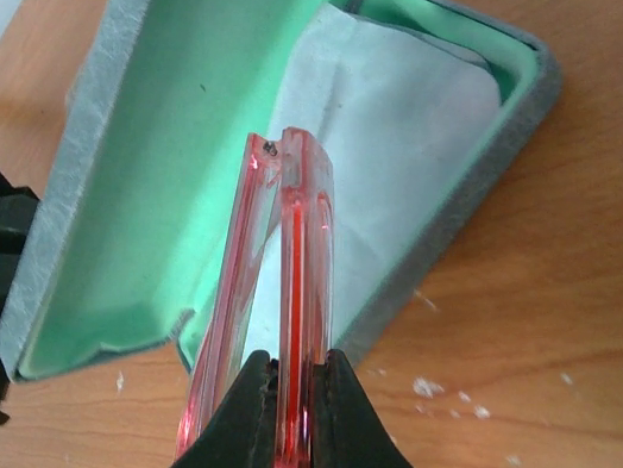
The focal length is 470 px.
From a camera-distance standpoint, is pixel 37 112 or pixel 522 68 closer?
pixel 522 68

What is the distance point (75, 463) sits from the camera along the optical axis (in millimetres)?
297

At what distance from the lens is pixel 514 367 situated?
0.12m

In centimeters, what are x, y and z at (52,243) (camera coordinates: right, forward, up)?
(-7.1, 12.5, -0.3)

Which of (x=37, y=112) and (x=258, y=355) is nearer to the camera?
(x=258, y=355)

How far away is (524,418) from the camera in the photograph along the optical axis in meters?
0.12

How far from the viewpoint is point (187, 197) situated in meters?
0.15

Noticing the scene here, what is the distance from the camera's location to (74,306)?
0.466 feet

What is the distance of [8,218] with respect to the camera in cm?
18.2

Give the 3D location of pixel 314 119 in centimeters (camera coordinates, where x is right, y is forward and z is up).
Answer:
(0.1, 12.9, 3.2)

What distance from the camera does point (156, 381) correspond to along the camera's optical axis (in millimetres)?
238

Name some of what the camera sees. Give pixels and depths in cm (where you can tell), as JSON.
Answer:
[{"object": "sunglasses", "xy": [297, 237]}, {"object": "case", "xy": [75, 188], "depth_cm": 11.5}, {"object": "pale cloth", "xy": [408, 130], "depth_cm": 12.2}]

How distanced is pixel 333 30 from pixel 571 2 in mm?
61

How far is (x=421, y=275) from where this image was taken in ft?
0.46

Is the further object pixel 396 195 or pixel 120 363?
pixel 120 363

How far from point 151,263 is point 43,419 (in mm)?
265

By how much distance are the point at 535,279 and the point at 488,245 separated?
0.048ft

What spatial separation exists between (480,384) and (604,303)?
3.8 centimetres
